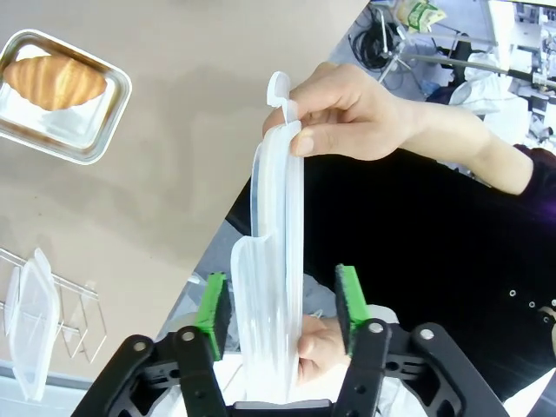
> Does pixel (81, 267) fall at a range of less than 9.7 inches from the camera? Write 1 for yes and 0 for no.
0
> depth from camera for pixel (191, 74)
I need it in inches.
17.2 inches
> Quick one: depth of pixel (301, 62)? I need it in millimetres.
557 millimetres
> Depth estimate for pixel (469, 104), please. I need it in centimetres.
230.3 centimetres
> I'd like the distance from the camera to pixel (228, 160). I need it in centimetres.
54.4 centimetres
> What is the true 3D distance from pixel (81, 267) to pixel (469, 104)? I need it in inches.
115.8 inches
